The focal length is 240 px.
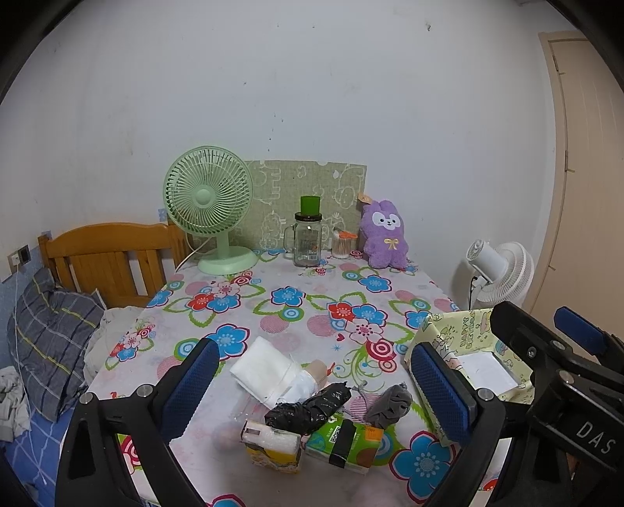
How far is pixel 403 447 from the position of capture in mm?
213

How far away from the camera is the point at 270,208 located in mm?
725

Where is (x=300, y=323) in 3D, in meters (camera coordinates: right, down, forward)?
(-0.025, 0.093, 0.434)

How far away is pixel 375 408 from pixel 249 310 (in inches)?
12.34

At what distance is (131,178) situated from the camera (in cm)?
60.7

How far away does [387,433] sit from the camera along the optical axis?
0.234 m

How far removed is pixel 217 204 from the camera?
19.00 inches

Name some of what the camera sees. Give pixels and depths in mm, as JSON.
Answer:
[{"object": "green tissue pack", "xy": [345, 441], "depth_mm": 210}, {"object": "green lid", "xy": [310, 206], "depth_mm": 605}, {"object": "grey pouch", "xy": [390, 402], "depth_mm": 228}, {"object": "wooden headboard", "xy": [109, 254], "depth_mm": 672}, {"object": "yellow tissue pack", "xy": [272, 445], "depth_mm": 161}, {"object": "empty yellow cartoon-print box", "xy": [474, 345], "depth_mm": 324}]

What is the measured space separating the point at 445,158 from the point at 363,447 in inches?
34.21

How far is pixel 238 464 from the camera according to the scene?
18.9 cm

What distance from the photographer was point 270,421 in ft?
0.653

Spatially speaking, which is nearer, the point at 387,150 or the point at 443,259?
the point at 387,150

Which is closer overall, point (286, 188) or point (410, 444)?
point (410, 444)

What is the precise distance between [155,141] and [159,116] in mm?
89

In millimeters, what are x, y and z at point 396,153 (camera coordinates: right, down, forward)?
(266, -387, 678)

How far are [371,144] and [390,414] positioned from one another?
0.716 meters

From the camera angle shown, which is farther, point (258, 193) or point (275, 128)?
point (258, 193)

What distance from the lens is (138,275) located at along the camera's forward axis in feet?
2.448
